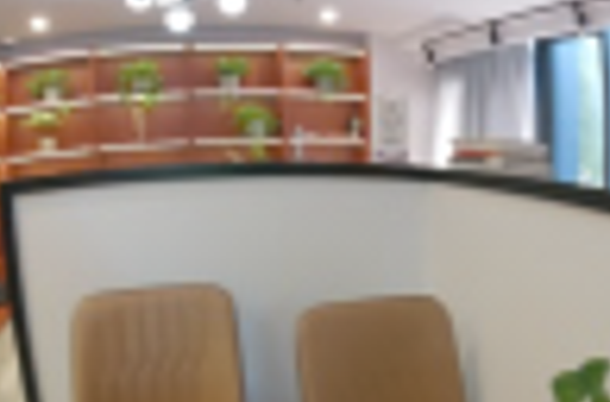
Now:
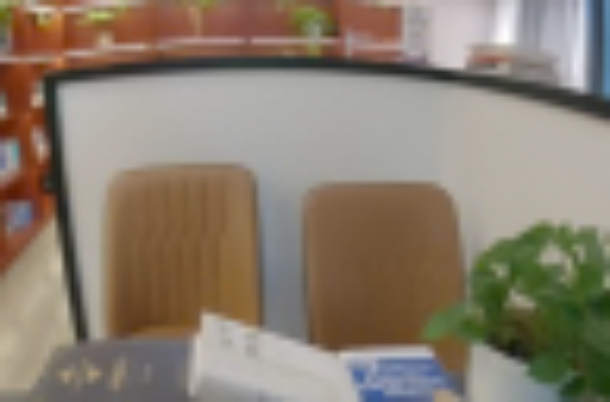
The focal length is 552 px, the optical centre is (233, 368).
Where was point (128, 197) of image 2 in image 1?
[98, 325]
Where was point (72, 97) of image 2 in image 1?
[29, 210]
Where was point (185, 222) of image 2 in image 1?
[161, 351]
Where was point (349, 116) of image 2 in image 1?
[327, 224]
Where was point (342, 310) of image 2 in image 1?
out of view
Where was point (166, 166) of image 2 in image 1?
[137, 288]
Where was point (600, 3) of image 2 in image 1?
[545, 73]
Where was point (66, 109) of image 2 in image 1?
[22, 224]
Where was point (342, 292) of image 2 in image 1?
out of view
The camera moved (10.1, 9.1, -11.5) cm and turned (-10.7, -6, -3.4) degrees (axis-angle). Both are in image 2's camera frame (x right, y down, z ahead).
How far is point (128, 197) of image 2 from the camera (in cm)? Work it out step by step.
In image 1: (98, 325)
Lens distortion: too large to triangulate
Depth by eye ≈ 137.7 cm
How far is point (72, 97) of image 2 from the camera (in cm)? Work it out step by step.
In image 1: (29, 210)
Lens distortion: too large to triangulate
Depth by eye ≈ 136.2 cm
